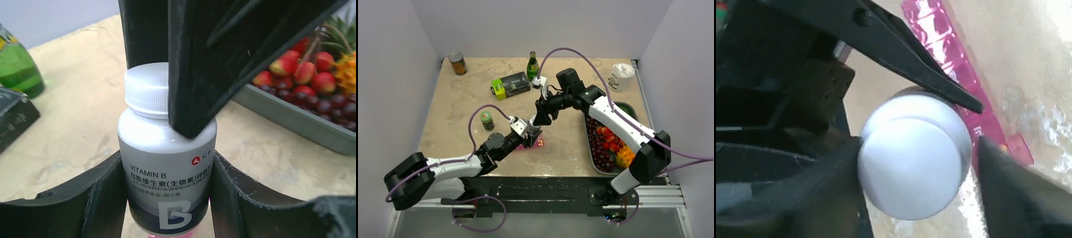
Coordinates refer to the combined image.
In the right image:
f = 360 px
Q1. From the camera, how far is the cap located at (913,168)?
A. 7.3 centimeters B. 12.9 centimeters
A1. B. 12.9 centimeters

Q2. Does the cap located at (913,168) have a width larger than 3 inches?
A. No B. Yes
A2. A. No

